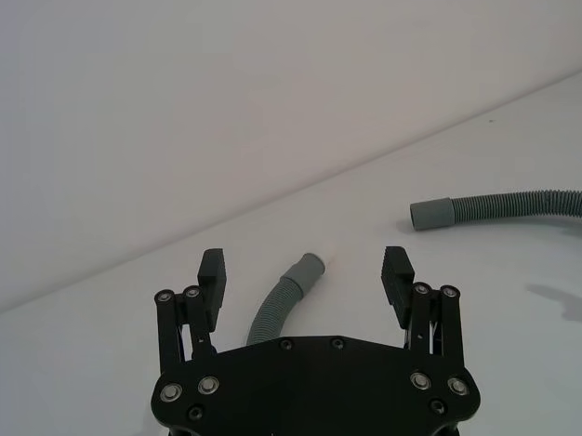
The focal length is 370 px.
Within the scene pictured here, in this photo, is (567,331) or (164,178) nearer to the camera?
(567,331)

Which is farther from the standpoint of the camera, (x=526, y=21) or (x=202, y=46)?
(x=526, y=21)

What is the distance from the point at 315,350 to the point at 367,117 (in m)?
0.411

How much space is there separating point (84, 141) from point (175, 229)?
13.3cm

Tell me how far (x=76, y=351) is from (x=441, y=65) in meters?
0.528

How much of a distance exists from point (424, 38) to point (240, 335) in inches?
16.36

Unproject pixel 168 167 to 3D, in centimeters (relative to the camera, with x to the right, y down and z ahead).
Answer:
(-13.0, -5.4, 38.9)

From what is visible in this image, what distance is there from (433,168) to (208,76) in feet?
0.920

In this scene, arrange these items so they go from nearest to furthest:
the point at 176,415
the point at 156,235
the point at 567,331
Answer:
the point at 176,415 → the point at 567,331 → the point at 156,235

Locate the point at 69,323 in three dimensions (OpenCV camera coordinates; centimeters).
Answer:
(-20.5, 9.8, 33.5)

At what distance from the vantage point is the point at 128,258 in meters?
0.410

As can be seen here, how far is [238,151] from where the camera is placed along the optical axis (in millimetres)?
416

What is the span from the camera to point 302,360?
0.105 metres

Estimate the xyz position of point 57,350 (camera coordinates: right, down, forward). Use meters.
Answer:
(-0.200, 0.113, 0.309)

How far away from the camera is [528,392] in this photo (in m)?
0.201

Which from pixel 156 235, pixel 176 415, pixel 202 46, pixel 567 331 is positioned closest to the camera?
pixel 176 415

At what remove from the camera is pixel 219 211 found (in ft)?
1.439

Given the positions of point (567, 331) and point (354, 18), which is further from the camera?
point (354, 18)

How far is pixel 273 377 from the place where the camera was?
10.0 cm

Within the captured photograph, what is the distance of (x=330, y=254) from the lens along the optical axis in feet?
1.141

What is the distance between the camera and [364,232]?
0.366 m

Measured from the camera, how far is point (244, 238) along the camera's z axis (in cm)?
39.9

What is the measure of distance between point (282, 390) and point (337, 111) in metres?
0.398
